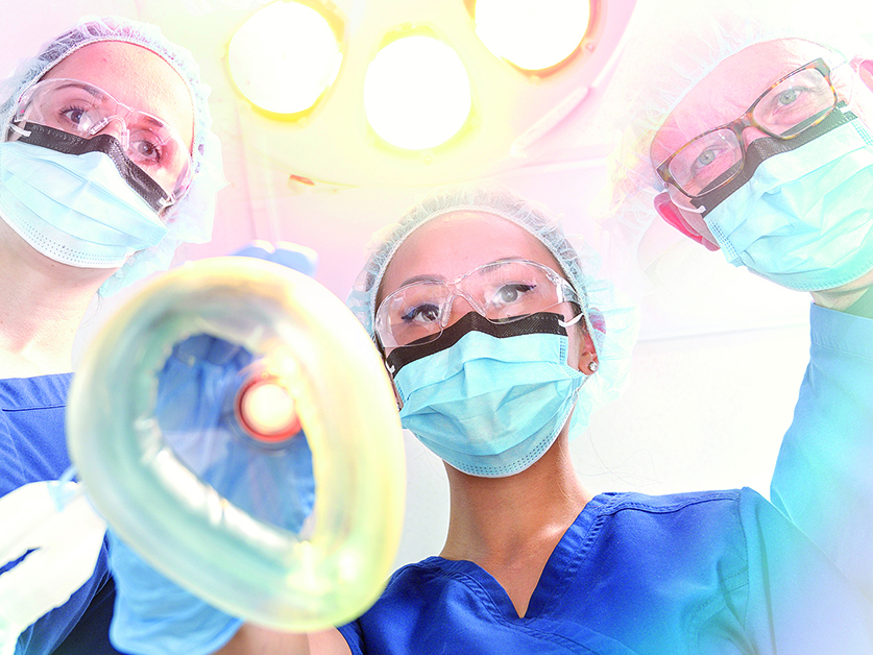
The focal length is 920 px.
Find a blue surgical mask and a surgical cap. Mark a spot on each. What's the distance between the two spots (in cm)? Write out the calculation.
Blue surgical mask: pixel (816, 211), depth ≈ 61.5 cm
Surgical cap: pixel (572, 261), depth ≈ 72.8 cm
Offset across the image ≈ 13.6 cm
Depth offset = 72.8 - 61.5 = 11.3 cm
Straight-line distance = √(offset across the image² + depth offset²) = √(13.6² + 11.3²) = 17.7 cm
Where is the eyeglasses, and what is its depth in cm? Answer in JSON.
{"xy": [477, 289], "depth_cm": 67.6}
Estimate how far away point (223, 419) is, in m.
0.42
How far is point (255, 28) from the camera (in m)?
0.76
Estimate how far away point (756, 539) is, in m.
0.60
